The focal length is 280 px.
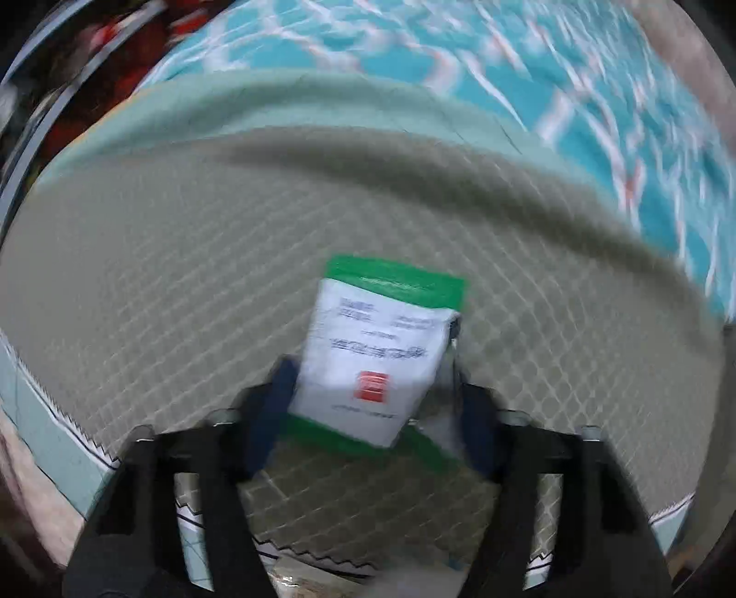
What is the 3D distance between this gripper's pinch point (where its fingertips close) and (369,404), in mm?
31

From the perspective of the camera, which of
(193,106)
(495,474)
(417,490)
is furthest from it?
(193,106)

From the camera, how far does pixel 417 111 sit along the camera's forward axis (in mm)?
152

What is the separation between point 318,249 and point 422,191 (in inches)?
2.53

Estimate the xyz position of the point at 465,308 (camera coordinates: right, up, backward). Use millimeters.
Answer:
(49, -6, -135)

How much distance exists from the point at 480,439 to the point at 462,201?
0.387 feet

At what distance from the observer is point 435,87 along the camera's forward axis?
16.0cm

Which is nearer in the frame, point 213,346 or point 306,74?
point 213,346

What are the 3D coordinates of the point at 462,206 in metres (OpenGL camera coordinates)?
(0.051, 0.048, -0.142)

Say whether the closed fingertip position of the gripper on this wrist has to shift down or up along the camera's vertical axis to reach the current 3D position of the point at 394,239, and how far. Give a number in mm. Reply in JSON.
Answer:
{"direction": "up", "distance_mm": 66}

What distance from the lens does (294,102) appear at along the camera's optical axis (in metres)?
0.157

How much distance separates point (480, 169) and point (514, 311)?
0.081 m

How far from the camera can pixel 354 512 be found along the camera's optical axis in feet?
0.361

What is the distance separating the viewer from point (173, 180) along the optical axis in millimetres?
166

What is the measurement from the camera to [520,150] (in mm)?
146

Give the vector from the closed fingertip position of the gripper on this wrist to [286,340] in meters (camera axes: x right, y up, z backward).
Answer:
(-0.041, 0.015, -0.005)

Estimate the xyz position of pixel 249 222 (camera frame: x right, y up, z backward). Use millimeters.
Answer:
(-69, 44, -152)

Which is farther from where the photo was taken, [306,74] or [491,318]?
[306,74]

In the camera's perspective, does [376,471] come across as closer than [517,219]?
Yes

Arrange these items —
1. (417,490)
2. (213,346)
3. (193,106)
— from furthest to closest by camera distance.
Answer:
1. (193,106)
2. (213,346)
3. (417,490)

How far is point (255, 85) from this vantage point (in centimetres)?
16.1

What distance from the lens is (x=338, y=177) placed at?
0.150 metres

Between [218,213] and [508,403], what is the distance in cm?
19.9

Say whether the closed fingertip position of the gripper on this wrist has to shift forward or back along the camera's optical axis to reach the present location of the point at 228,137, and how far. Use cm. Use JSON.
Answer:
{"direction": "forward", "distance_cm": 3.4}

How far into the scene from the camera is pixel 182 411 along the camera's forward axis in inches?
4.86

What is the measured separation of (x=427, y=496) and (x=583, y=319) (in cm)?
13.1
